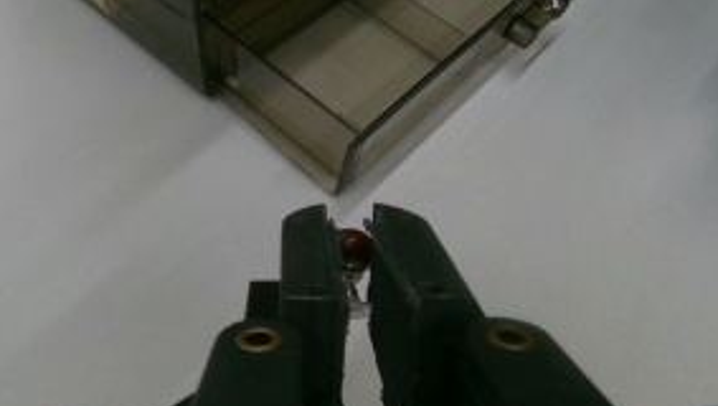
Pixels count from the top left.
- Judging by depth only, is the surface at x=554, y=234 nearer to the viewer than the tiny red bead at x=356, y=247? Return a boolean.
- False
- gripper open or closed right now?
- It's mostly closed, with the jaws pinched on a small item.
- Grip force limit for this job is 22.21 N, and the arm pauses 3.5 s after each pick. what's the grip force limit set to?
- The grip force limit is 22.21 N.
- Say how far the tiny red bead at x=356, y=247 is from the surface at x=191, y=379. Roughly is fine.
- Approx. 3 in.
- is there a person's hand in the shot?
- No, no hand visible.
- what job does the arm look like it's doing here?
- It looks like it's moving a small bead-like piece held in the gripper, probably to or from the clear tinted drawer.
